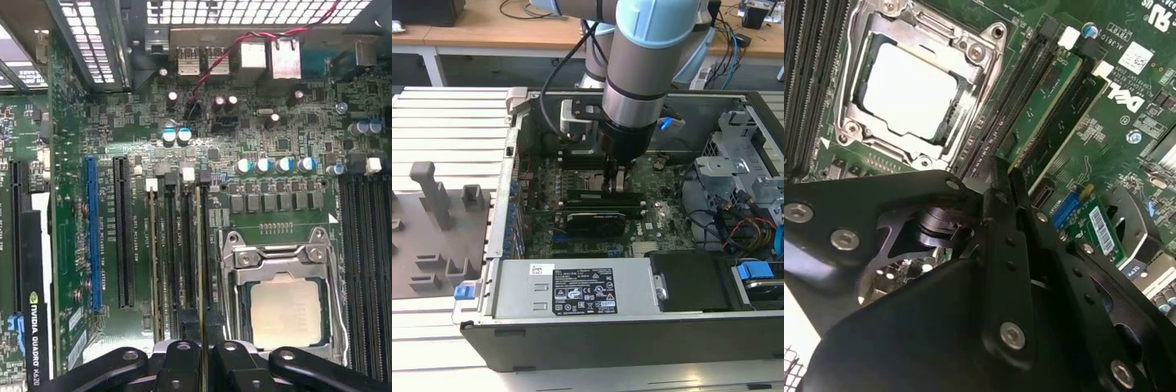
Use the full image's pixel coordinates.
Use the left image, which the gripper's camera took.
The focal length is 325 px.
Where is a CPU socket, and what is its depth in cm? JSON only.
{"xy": [287, 303], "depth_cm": 19.6}
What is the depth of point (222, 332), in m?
0.14
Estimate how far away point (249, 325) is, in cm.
19.6
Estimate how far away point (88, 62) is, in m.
0.16
